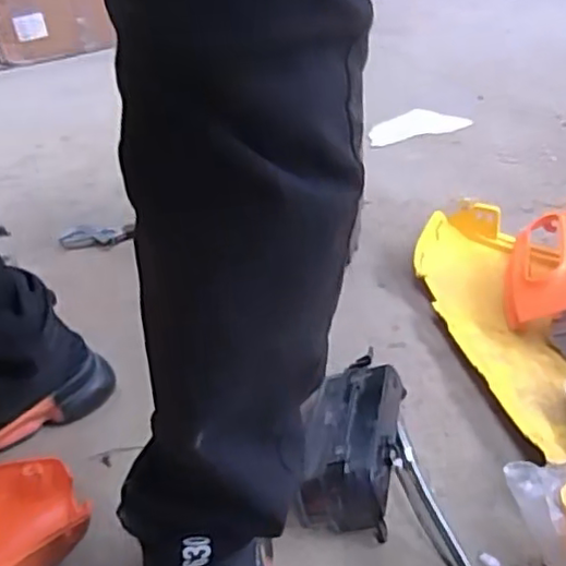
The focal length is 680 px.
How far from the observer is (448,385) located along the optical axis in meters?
0.71

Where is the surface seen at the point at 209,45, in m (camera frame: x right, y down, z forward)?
(-0.025, -0.090, 0.283)

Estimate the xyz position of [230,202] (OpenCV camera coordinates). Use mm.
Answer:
(-20, -33, 312)

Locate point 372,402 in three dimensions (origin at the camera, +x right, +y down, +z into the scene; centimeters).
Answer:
(8.6, 11.4, 62.1)

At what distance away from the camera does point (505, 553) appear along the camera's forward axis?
0.52 meters

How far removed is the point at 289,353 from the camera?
348 mm

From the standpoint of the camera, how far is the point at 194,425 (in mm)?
356

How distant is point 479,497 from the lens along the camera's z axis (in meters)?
0.57

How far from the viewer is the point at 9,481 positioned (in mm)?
580

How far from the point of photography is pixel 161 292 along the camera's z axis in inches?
14.33

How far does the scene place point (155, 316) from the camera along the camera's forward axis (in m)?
0.38

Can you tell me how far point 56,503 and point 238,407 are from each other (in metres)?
0.30

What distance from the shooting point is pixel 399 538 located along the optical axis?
1.793 feet
